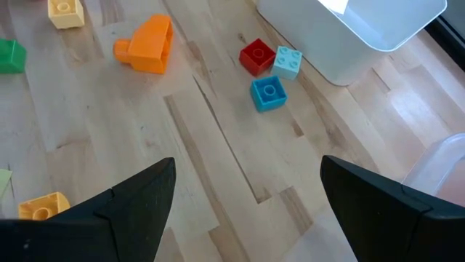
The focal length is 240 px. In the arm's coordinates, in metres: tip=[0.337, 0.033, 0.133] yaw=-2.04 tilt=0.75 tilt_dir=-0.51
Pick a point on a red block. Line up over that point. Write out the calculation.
Red block: pixel (257, 56)
Going straight down, the gripper lands at: (236, 200)
Offset right in the image ≈ 0.026 m
Offset up in the image ≈ 0.171 m
Image right, in the arm's axes = (cos(yaw), sin(yaw)) = (cos(-2.04), sin(-2.04)) = (-0.452, -0.892)
Image up, in the arm's axes = (-sin(yaw), cos(yaw)) = (0.892, -0.452)
Move = offset right × image right + offset up × image up = 0.026 × (-0.452, -0.892) + 0.171 × (0.892, -0.452) = (0.141, -0.100) m
Goal = tip + move = (0.337, 0.033) + (0.141, -0.100) = (0.478, -0.067) m
Distance to move = √(0.141² + (-0.100)²) = 0.173 m
Lined up before moving (within 0.02 m)? 0.173 ≥ 0.02, so no
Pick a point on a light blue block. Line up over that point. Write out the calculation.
Light blue block: pixel (288, 62)
Going straight down, the gripper lands at: (236, 200)
Offset right in the image ≈ 0.064 m
Offset up in the image ≈ 0.161 m
Image right, in the arm's axes = (cos(yaw), sin(yaw)) = (cos(-2.04), sin(-2.04)) = (-0.452, -0.892)
Image up, in the arm's axes = (-sin(yaw), cos(yaw)) = (0.892, -0.452)
Move = offset right × image right + offset up × image up = 0.064 × (-0.452, -0.892) + 0.161 × (0.892, -0.452) = (0.115, -0.130) m
Goal = tip + move = (0.337, 0.033) + (0.115, -0.130) = (0.452, -0.097) m
Distance to move = √(0.115² + (-0.130)²) = 0.174 m
Lined up before moving (within 0.02 m)? 0.174 ≥ 0.02, so no
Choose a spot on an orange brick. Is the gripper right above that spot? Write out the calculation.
Orange brick: pixel (145, 45)
Going straight down, the gripper lands at: (236, 200)
Offset right in the image ≈ -0.104 m
Offset up in the image ≈ 0.163 m
Image right, in the arm's axes = (cos(yaw), sin(yaw)) = (cos(-2.04), sin(-2.04)) = (-0.452, -0.892)
Image up, in the arm's axes = (-sin(yaw), cos(yaw)) = (0.892, -0.452)
Move = offset right × image right + offset up × image up = -0.104 × (-0.452, -0.892) + 0.163 × (0.892, -0.452) = (0.192, 0.019) m
Goal = tip + move = (0.337, 0.033) + (0.192, 0.019) = (0.529, 0.052) m
Distance to move = √(0.192² + 0.019²) = 0.193 m
Lined up (within 0.02 m)? 0.193 ≥ 0.02, so no
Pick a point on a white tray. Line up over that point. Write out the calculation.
White tray: pixel (349, 40)
Going straight down, the gripper lands at: (236, 200)
Offset right in the image ≈ 0.114 m
Offset up in the image ≈ 0.154 m
Image right, in the arm's axes = (cos(yaw), sin(yaw)) = (cos(-2.04), sin(-2.04)) = (-0.452, -0.892)
Image up, in the arm's axes = (-sin(yaw), cos(yaw)) = (0.892, -0.452)
Move = offset right × image right + offset up × image up = 0.114 × (-0.452, -0.892) + 0.154 × (0.892, -0.452) = (0.086, -0.171) m
Goal = tip + move = (0.337, 0.033) + (0.086, -0.171) = (0.423, -0.138) m
Distance to move = √(0.086² + (-0.171)²) = 0.191 m
Lined up before moving (within 0.02 m)? 0.191 ≥ 0.02, so no
